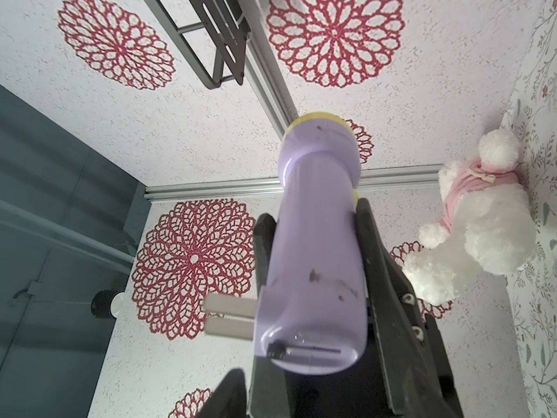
The side-to-side move that centers the gripper on the plush toy at pixel 484,235 is 181 mm to the right.
The approach depth from the fingertips to the plush toy at pixel 484,235 is about 252 mm.
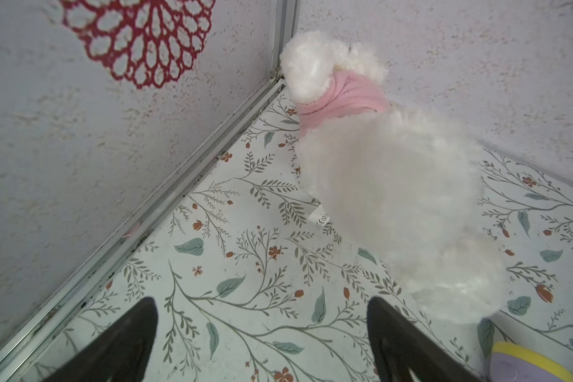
The side-to-side move that centers the gripper on the plush toy at pixel 390,172 is 58 mm to the right.
The approach depth from the fingertips to the plush toy at pixel 390,172 is about 31 mm.
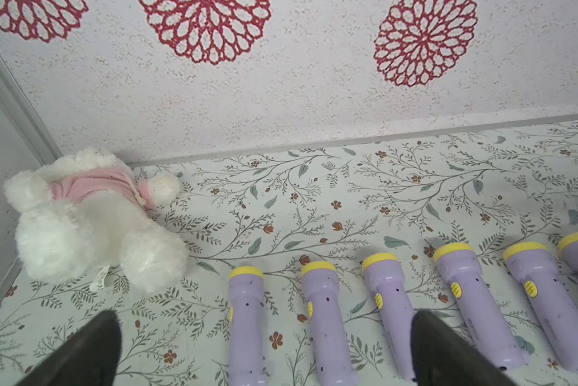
The side-to-side move that centers the gripper on the plush toy at pixel 86,226 is 189 mm to the left.
The approach depth from the fingertips to the plush toy at pixel 86,226 is about 188 mm.
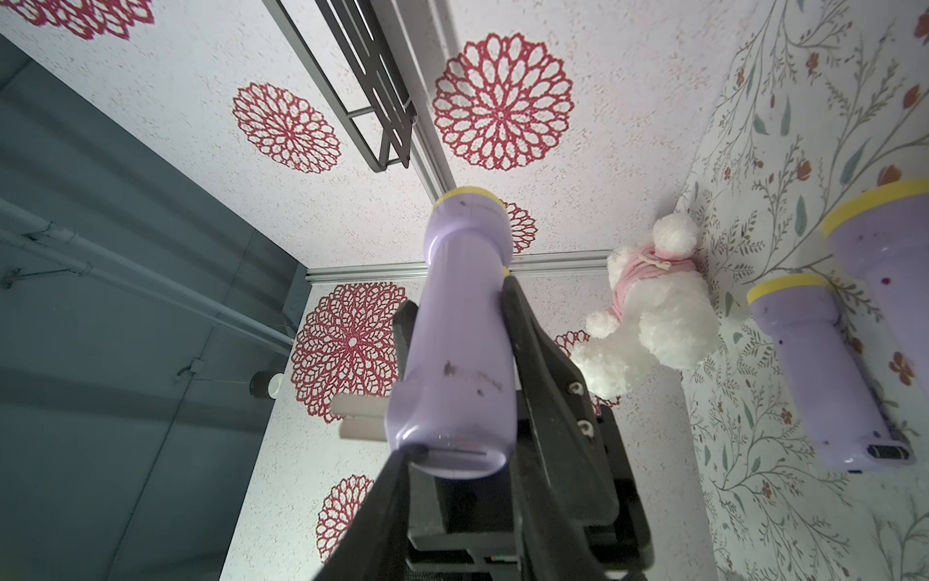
The side-to-side move that centers the gripper on the plush toy at pixel 659,325 is 211 mm to the right.
The approach depth from the fingertips to the plush toy at pixel 659,325 is about 232 mm.
